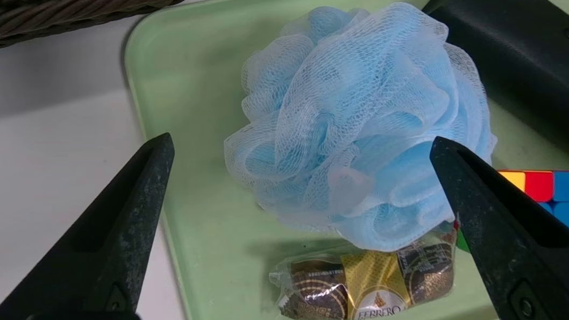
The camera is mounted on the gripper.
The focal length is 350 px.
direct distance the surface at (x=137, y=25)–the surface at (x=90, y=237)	207 millimetres.
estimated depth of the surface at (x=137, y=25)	241 millimetres.
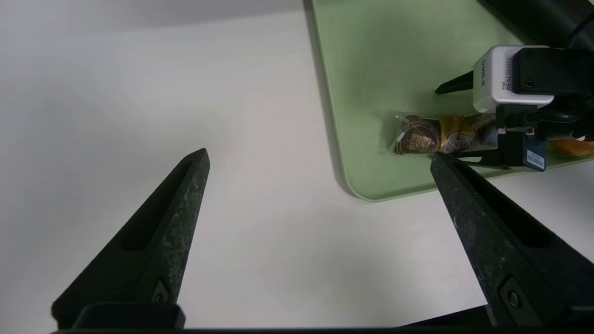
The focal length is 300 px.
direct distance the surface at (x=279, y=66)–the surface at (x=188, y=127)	119 millimetres.
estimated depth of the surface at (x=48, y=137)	300 millimetres.
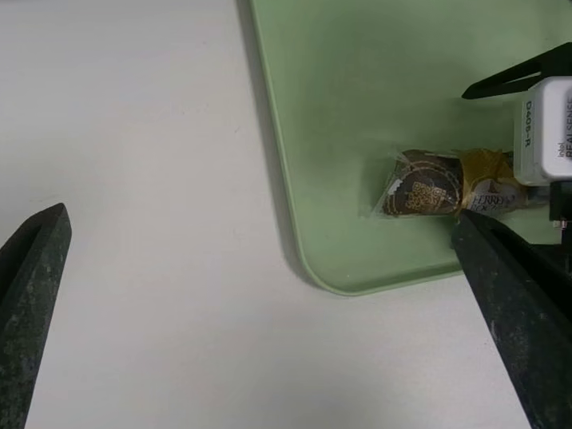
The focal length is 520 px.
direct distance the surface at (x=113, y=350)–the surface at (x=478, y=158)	256 millimetres.
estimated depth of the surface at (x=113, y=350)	303 millimetres.
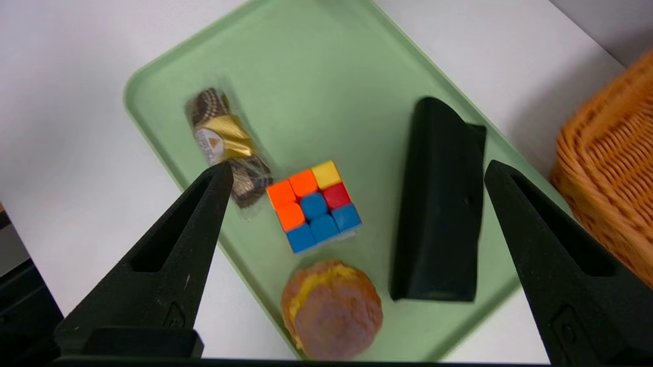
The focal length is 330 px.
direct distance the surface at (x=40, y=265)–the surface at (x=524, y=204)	376 millimetres.
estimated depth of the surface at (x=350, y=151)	319 millimetres.
